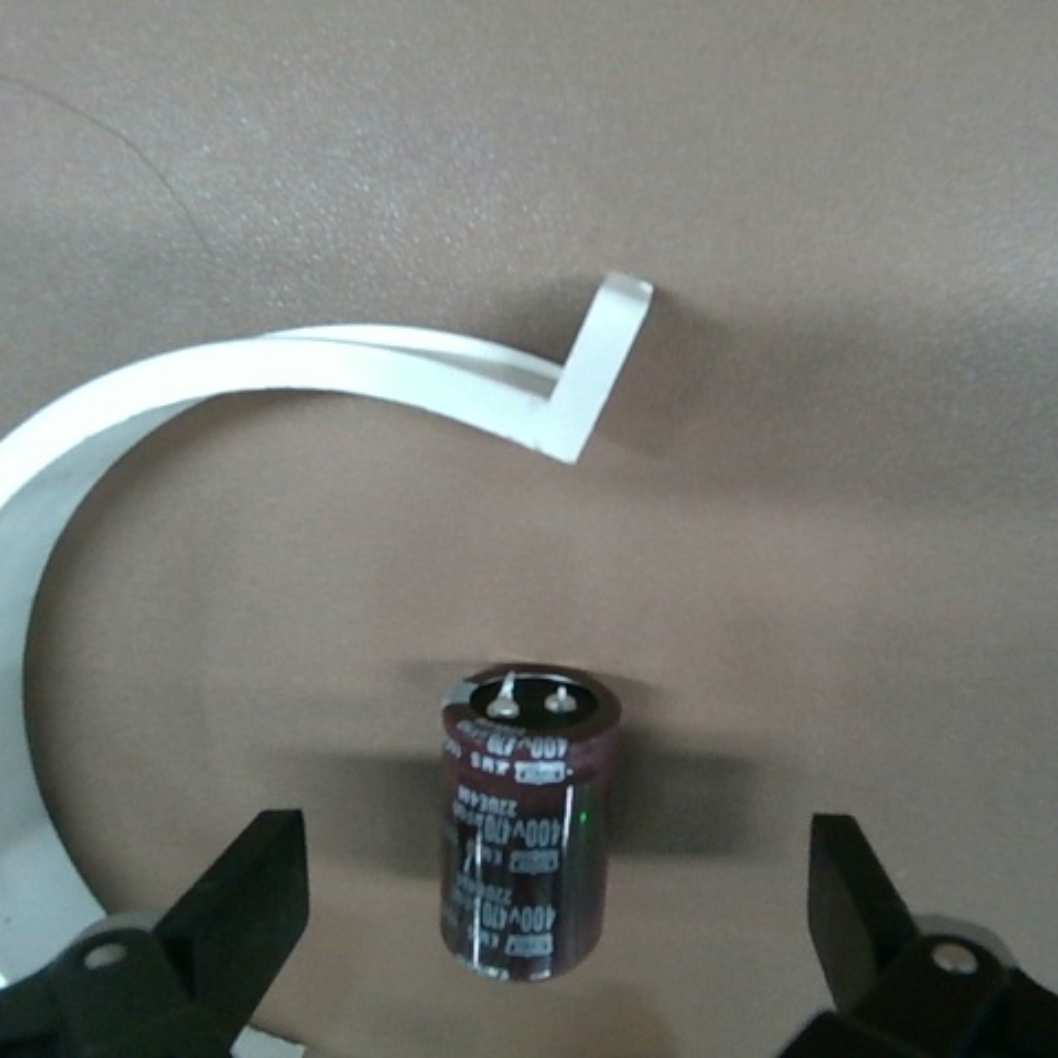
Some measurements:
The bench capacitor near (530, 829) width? About 2.7 centimetres.
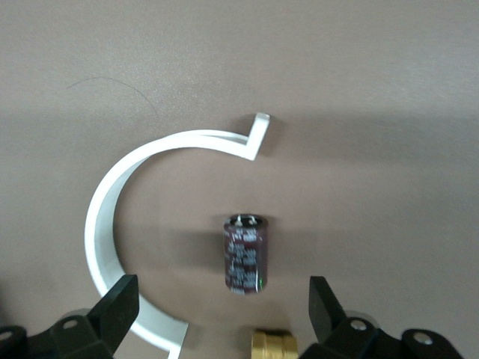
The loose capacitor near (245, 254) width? About 2.8 centimetres.
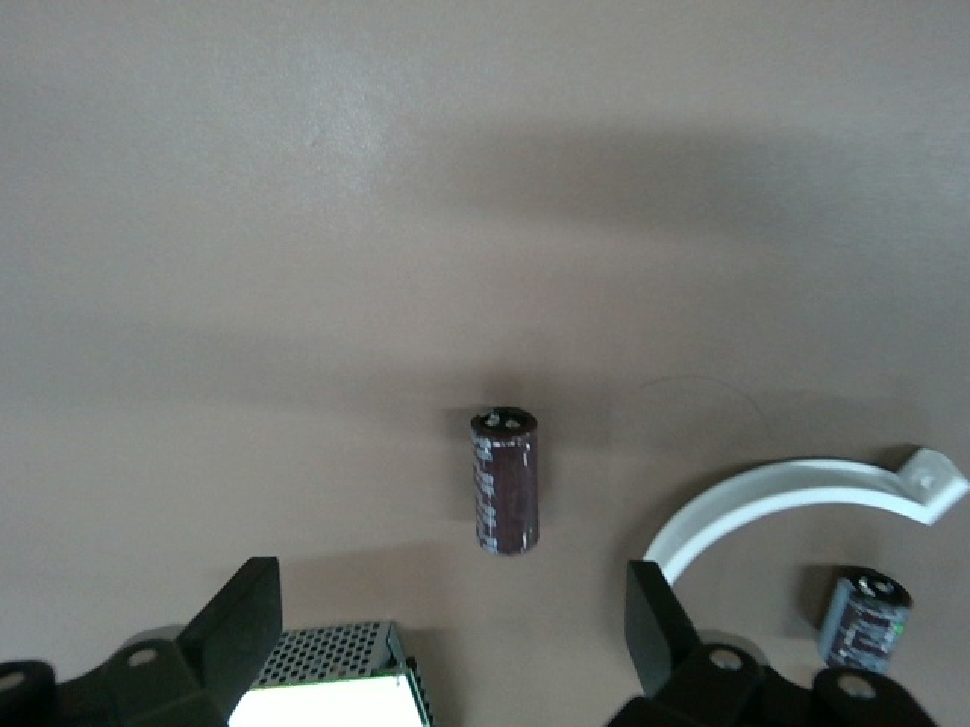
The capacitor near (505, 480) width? About 2.7 centimetres.
